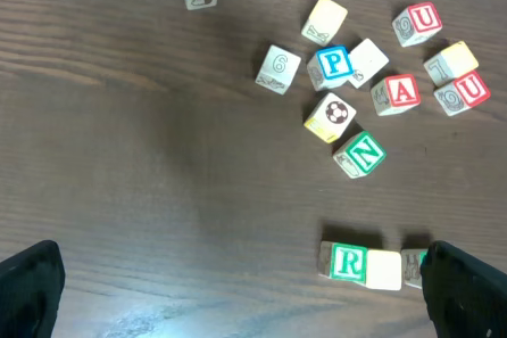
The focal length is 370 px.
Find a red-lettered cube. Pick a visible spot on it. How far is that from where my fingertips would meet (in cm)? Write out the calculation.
Where the fingertips would meet: at (235, 264), depth ≈ 9.5 cm
Red-lettered cube: at (397, 97), depth ≈ 33.8 cm
Forward = object depth - fingertip depth = 33.8 - 9.5 = 24.3 cm
Right of the fingertips ≈ 14.6 cm
Down from the fingertips ≈ -6.7 cm
Straight-line distance = sqrt(forward^2 + right^2 + down^2) = sqrt(24.3^2 + 14.6^2 + (-6.7)^2) = 29.1 cm
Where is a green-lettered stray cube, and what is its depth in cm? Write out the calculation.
Pixel: (358, 156)
Opposite edges: (344, 169), (376, 141)
Size in the image = sqrt((376 - 344)^2 + (169 - 141)^2) = 43 px
Real size ≈ 3.7 cm
Depth = focal length * real size / size in the image = 370 * 3.7 / 43 = 31.8 cm
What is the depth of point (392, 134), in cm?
36.2
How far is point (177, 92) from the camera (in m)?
0.345
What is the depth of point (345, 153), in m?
0.323
